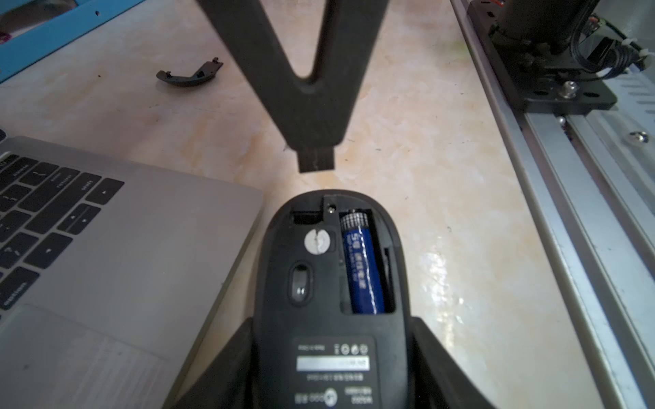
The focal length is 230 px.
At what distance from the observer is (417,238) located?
127mm

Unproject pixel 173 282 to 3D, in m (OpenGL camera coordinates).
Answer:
(-0.076, -0.037, -0.111)

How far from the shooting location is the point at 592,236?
0.402 ft

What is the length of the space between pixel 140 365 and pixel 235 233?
0.062 meters

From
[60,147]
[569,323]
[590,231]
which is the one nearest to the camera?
[569,323]

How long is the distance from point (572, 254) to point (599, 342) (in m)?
0.038

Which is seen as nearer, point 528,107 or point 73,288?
point 73,288

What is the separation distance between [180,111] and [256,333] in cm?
19.6

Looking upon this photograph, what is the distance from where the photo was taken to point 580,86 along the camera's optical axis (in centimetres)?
18.1

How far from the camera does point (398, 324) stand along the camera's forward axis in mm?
75

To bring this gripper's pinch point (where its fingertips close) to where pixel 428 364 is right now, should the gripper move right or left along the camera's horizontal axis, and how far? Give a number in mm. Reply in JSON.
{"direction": "right", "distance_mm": 30}

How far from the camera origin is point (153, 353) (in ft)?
0.316

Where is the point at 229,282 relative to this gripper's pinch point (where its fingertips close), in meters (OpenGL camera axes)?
(-0.050, 0.013, -0.019)

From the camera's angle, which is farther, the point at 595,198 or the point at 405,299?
the point at 595,198

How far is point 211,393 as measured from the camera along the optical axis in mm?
61

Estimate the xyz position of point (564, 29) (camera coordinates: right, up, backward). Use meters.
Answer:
(0.198, 0.136, -0.194)

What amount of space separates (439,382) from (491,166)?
0.448ft

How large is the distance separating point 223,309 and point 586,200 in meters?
0.208

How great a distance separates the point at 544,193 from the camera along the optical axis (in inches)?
5.48

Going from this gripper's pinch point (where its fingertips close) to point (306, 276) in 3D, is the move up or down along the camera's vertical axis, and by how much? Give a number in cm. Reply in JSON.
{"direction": "up", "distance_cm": 2.5}

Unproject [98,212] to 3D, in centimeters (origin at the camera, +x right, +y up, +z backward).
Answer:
(-13.6, -0.6, -13.4)

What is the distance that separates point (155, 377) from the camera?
0.092 metres

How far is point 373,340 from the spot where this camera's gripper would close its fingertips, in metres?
0.028

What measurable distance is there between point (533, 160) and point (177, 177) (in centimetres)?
23.3

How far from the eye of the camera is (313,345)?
2.84 inches

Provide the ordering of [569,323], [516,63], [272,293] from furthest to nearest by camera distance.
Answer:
1. [516,63]
2. [569,323]
3. [272,293]
